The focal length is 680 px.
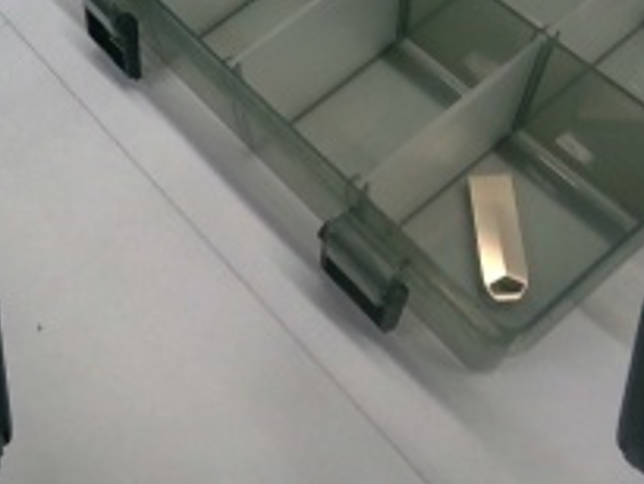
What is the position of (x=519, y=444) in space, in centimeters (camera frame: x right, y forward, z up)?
(4.9, 17.5, -5.1)

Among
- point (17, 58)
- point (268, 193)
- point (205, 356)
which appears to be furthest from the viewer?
point (17, 58)

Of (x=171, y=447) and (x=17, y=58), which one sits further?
(x=17, y=58)

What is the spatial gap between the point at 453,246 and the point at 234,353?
2.70 inches

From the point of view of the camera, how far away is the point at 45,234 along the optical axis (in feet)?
0.673

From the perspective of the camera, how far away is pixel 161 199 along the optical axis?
0.208 meters

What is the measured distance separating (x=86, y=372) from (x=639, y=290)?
0.502ft

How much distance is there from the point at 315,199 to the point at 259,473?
2.89 inches

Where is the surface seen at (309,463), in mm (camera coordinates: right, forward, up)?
(-4, 174, -58)

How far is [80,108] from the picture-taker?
225 millimetres

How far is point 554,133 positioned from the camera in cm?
20.1

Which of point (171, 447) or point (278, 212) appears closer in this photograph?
point (171, 447)

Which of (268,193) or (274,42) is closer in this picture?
(274,42)

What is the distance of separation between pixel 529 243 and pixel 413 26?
0.251 ft

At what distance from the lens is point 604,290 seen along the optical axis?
0.627 ft

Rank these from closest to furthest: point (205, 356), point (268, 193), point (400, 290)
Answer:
point (400, 290) → point (205, 356) → point (268, 193)

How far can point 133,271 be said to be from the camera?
0.652 feet

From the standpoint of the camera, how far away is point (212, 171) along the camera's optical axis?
21.2 cm

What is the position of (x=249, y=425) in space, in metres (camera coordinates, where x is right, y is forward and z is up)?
(-0.020, 0.178, -0.049)

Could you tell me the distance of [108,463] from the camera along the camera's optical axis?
0.175m

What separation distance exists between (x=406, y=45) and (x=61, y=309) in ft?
0.446

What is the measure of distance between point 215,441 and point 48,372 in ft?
0.175

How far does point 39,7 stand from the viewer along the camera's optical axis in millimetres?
244
